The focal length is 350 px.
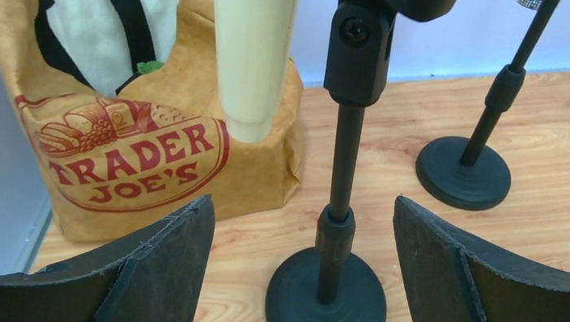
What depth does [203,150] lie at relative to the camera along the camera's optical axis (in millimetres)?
303

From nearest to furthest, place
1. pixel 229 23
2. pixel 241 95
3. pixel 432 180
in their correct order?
pixel 229 23 → pixel 241 95 → pixel 432 180

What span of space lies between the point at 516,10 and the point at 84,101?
58.9 cm

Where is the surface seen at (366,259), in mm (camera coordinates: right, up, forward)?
(83, -99, 348)

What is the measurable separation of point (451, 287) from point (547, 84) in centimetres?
60.6

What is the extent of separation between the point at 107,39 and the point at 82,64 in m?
0.043

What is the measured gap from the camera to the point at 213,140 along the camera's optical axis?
0.996 feet

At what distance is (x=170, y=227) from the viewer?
0.104m

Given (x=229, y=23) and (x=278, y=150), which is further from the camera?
(x=278, y=150)

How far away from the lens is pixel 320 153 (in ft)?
1.480

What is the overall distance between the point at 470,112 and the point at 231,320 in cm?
42.6

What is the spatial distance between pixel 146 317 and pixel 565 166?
1.686 ft

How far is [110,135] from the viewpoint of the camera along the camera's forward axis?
27.8 centimetres

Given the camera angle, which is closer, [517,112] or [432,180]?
[432,180]

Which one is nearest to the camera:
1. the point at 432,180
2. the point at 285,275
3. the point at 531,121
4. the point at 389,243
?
the point at 285,275

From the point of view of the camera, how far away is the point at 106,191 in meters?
0.297

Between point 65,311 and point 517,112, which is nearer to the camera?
point 65,311

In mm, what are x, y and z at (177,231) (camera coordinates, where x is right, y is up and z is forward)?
(-32, -21, 107)

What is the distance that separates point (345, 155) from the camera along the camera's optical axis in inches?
6.56

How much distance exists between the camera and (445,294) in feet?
0.304

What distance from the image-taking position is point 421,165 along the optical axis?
413 millimetres

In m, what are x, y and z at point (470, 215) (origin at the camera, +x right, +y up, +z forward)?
(0.206, -0.061, 0.376)

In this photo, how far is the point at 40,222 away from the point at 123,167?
21.6cm
